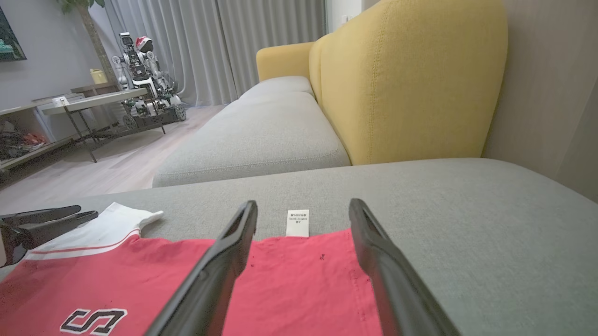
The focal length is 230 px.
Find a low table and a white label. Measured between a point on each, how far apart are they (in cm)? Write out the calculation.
Low table: at (94, 100), depth: about 175.0 cm
White label: at (297, 222), depth: about 28.4 cm
Difference in the image plane: about 169.2 cm
Depth difference = 175.0 - 28.4 = 146.6 cm
Total distance = sqrt(difference in the image plane^2 + depth difference^2) = sqrt(169.2^2 + 146.6^2) = 223.9 cm
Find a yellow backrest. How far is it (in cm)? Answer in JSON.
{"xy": [406, 84], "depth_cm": 47.9}
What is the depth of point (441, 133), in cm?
51.9
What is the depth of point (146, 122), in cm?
247.8
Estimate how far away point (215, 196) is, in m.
0.39
